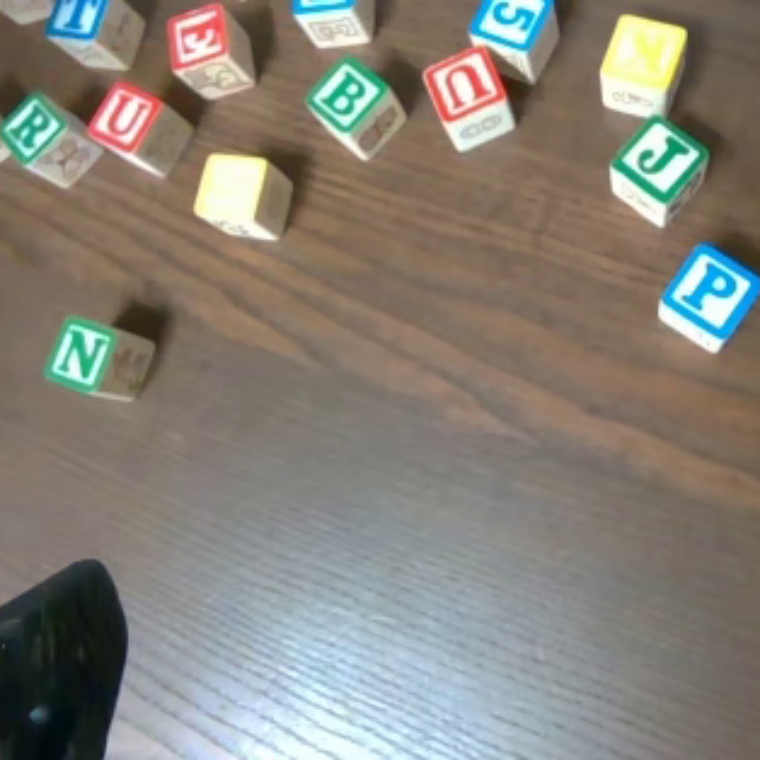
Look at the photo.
Q1. To help a person at the camera spot the yellow-faced cube at 245,190, should I tell them it's left or right of the yellow block at 642,61?
A1. left

Q2. Which side of the yellow-faced cube at 245,190, right or left as the camera sees it, would you poke so that it slides farther from the yellow block at 642,61?
A2. right

